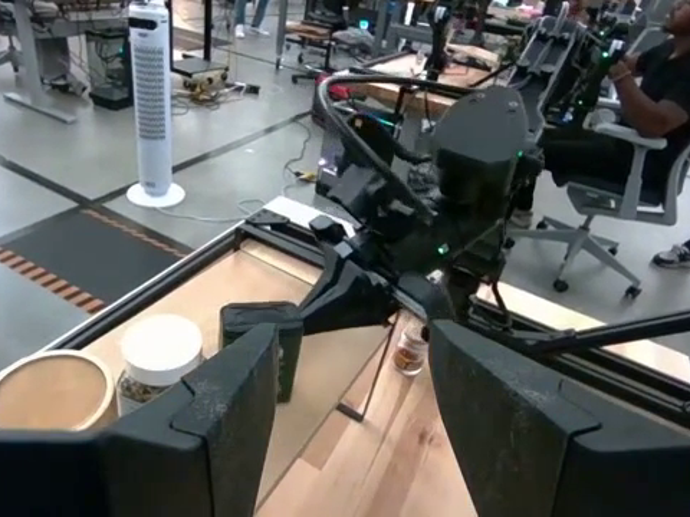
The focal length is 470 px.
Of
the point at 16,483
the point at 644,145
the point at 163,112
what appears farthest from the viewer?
the point at 163,112

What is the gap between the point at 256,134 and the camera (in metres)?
3.611

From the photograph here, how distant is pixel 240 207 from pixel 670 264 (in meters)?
2.505

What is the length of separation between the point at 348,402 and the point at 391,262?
0.265 metres

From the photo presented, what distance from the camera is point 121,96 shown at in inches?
143.98

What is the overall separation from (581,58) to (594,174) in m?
1.918

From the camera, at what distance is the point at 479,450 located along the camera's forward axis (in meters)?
0.082

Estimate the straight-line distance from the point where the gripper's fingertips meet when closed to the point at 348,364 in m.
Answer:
0.320

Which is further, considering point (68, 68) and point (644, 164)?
point (68, 68)

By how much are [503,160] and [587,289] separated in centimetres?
243.9

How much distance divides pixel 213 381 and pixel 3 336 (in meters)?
1.847

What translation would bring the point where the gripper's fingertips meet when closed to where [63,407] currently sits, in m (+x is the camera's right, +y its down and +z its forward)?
(-0.139, 0.053, 0.106)

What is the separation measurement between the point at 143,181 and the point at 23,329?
1.116 metres

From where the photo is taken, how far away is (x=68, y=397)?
8.63 inches

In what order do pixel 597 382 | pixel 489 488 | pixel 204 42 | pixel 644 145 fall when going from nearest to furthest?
pixel 489 488
pixel 597 382
pixel 644 145
pixel 204 42

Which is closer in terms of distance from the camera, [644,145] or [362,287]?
[362,287]

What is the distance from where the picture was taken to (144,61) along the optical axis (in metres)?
2.090

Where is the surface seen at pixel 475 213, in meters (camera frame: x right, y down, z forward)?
(0.103, -0.036, 0.384)

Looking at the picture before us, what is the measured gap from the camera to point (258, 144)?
3449 millimetres

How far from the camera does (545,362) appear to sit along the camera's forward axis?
2.362ft

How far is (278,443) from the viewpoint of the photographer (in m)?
0.337

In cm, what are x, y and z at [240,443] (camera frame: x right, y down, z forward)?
(-1.6, 2.9, 7.1)

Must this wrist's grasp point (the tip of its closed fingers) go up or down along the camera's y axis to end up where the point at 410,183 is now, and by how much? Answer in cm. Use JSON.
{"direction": "up", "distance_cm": 8.2}

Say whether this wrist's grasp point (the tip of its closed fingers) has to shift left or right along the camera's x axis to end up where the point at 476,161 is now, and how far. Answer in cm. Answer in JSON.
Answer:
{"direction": "right", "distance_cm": 8.6}

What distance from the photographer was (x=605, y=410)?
0.067 meters

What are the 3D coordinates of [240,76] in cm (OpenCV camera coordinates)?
(-110.0, -191.0, 481.3)

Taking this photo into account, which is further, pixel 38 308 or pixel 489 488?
pixel 38 308
